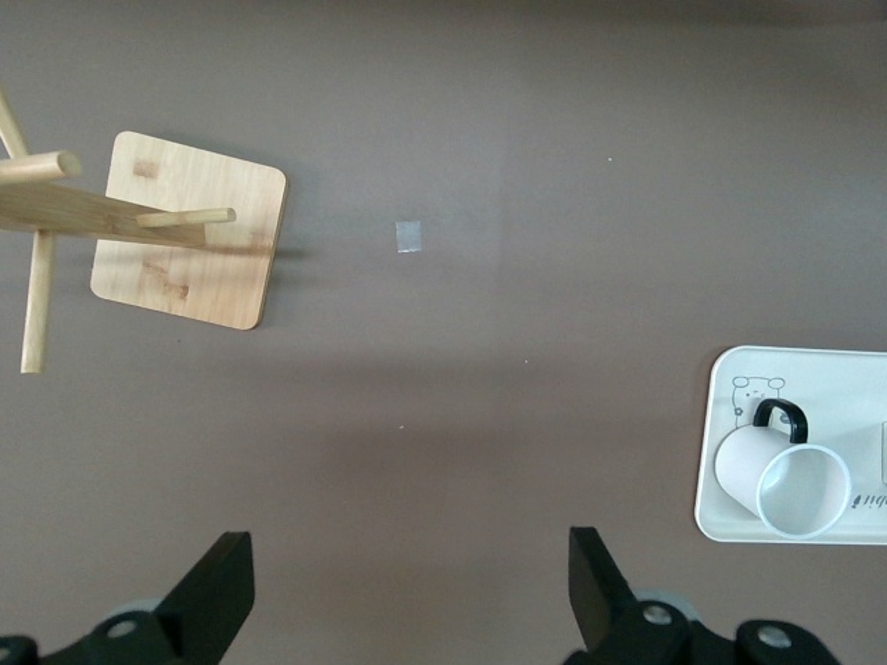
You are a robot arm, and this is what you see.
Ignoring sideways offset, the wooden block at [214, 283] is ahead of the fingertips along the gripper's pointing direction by 36.5 centimeters.
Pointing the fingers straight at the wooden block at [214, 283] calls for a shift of 21.8 centimeters to the left and 8.4 centimeters up.
